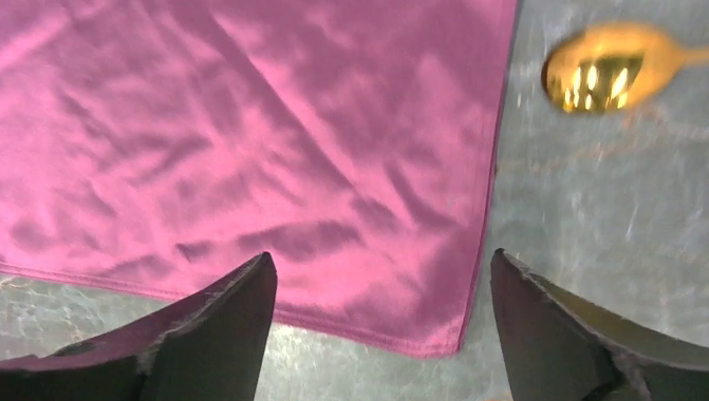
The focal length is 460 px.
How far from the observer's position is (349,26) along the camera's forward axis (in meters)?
0.24

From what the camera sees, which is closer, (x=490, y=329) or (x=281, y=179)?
(x=490, y=329)

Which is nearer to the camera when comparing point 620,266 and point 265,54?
point 620,266

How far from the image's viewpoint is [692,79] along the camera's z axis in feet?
0.64

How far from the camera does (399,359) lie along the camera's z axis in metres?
0.24

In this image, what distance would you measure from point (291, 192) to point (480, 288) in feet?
0.37

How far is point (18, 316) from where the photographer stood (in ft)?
1.00

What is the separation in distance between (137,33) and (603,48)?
0.25m

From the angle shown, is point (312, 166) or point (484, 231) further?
point (312, 166)

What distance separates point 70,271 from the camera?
0.952ft

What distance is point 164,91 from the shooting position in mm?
266

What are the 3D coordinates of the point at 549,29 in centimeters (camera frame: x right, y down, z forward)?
(9.3, -8.1, 21.1)

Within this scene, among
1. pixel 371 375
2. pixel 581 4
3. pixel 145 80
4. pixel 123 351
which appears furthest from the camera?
pixel 145 80

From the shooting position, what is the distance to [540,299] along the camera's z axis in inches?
3.95

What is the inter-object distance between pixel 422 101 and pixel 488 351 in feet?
0.43

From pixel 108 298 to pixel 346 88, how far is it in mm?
192

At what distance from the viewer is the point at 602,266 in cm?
21.0

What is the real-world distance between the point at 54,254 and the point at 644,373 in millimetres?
324

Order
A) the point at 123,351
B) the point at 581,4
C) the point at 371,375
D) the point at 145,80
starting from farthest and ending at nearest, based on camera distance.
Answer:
the point at 145,80 > the point at 371,375 > the point at 581,4 > the point at 123,351

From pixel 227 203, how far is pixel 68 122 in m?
0.11

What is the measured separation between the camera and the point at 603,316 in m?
0.09

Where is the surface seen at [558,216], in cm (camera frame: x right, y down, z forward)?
(9.9, 0.8, 21.4)

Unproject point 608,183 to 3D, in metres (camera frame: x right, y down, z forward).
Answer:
(0.120, -0.008, 0.208)
